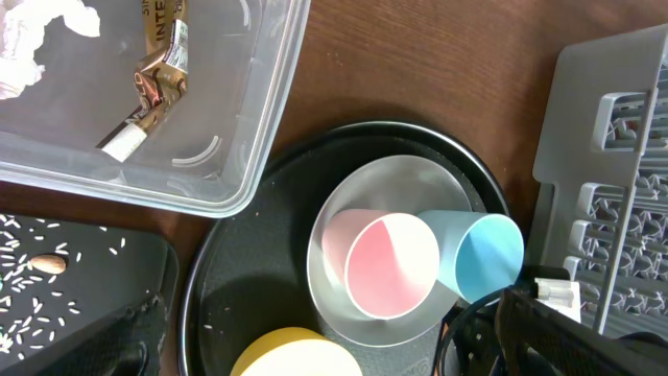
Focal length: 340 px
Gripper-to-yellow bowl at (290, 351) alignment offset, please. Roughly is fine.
left 3 cm, down 16 cm
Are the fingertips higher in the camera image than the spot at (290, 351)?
yes
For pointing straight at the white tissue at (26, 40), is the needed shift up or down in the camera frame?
up
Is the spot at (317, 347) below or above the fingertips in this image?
below
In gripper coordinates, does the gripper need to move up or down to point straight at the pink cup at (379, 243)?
down
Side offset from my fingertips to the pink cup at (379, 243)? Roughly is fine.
right 3 cm
